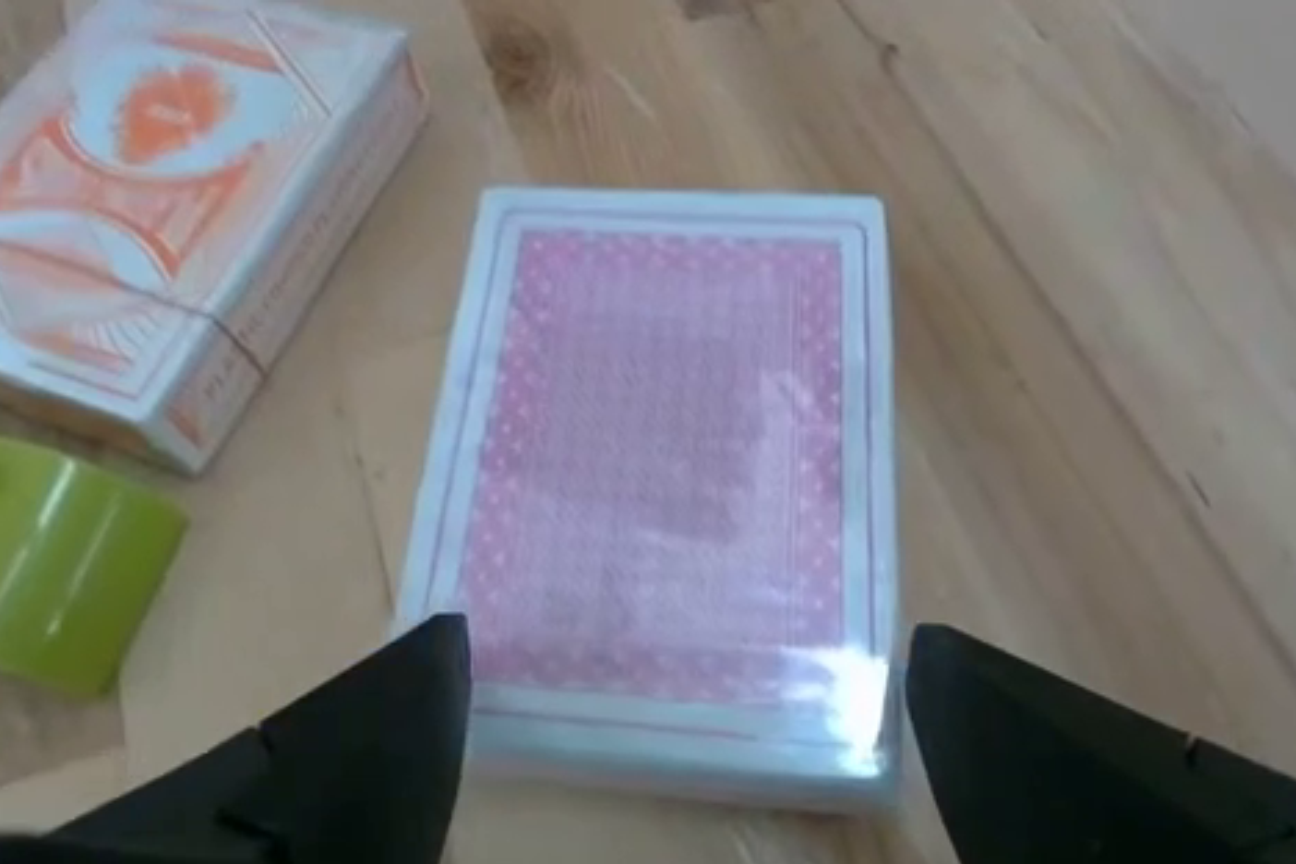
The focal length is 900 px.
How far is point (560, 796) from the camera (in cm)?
12.7
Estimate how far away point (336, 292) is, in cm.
16.8
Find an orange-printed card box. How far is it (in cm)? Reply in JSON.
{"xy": [92, 278], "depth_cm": 14.9}
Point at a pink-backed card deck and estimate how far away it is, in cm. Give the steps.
Pixel: (652, 538)
Endpoints: (419, 493), (895, 504)
Size in pixels = sqrt((895 - 419)**2 + (504 - 493)**2) = 476 px
Actual size ~ 6.6 cm
Distance = focal length * actual size / size in pixels = 900 * 6.6 / 476 = 12.5 cm
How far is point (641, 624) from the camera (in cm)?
11.8
